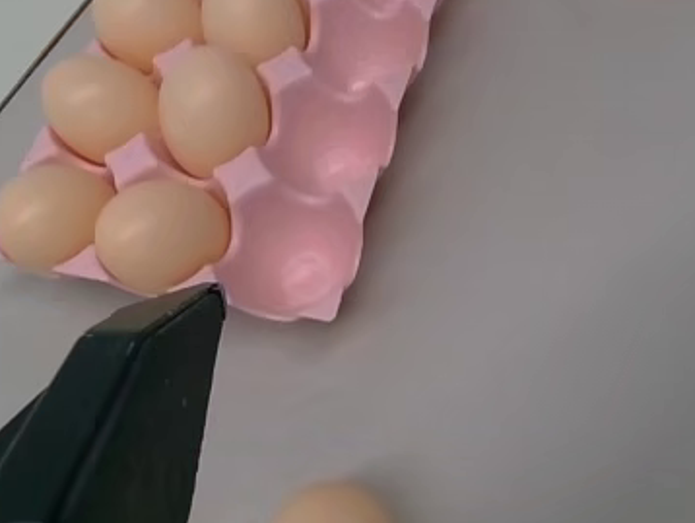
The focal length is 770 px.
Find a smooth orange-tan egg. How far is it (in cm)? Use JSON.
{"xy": [45, 210], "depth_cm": 25.5}
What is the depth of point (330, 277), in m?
0.259
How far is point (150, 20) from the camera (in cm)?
29.3
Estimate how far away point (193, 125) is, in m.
0.265
